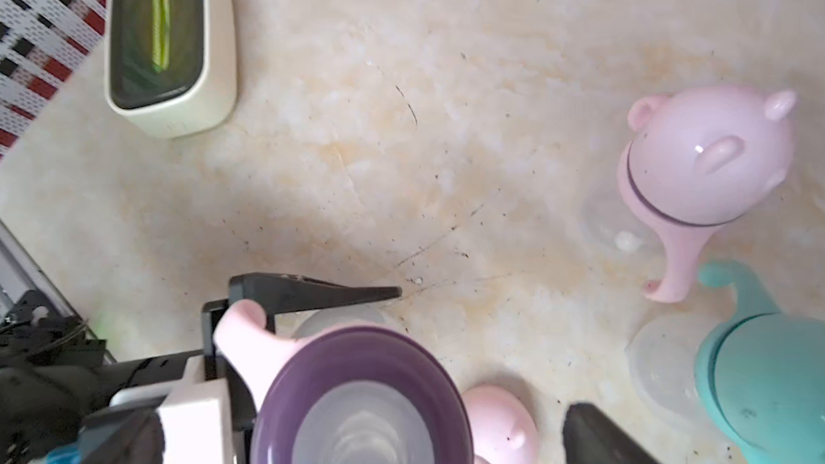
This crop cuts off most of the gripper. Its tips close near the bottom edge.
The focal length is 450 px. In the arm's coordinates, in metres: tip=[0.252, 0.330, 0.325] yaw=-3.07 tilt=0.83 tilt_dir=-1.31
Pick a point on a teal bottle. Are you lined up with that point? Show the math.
Teal bottle: pixel (815, 408)
Where the gripper would land if lowered vertically: (380, 432)
Error right in the picture ≈ 0.169 m
Error up in the picture ≈ 0.001 m
Picture right, in the arm's axes = (cos(yaw), sin(yaw)) = (cos(-3.07), sin(-3.07)) = (-0.997, -0.072)
Picture up, in the arm's axes = (-sin(yaw), cos(yaw)) = (0.072, -0.997)
Move = error right · picture right + error up · picture up = 0.169 · (-0.997, -0.072) + 0.001 · (0.072, -0.997) = (-0.168, -0.013) m
Target = tip + move = (0.252, 0.330) + (-0.168, -0.013) = (0.084, 0.317) m
Length of the move = √((-0.168)² + (-0.013)²) = 0.169 m
Lined up (within 0.02 m)? 0.169 ≥ 0.02, so no
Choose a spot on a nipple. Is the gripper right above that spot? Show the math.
Nipple: pixel (361, 458)
Where the gripper would land if lowered vertically: (380, 432)
Error right in the picture ≈ -0.005 m
Error up in the picture ≈ -0.007 m
Picture right, in the arm's axes = (cos(yaw), sin(yaw)) = (cos(-3.07), sin(-3.07)) = (-0.997, -0.072)
Picture up, in the arm's axes = (-sin(yaw), cos(yaw)) = (0.072, -0.997)
Move = error right · picture right + error up · picture up = -0.005 · (-0.997, -0.072) + (-0.007) · (0.072, -0.997) = (0.004, 0.007) m
Target = tip + move = (0.252, 0.330) + (0.004, 0.007) = (0.256, 0.337) m
Length of the move = √(0.004² + 0.007²) = 0.008 m
Lined up (within 0.02 m)? 0.008 < 0.02, so yes
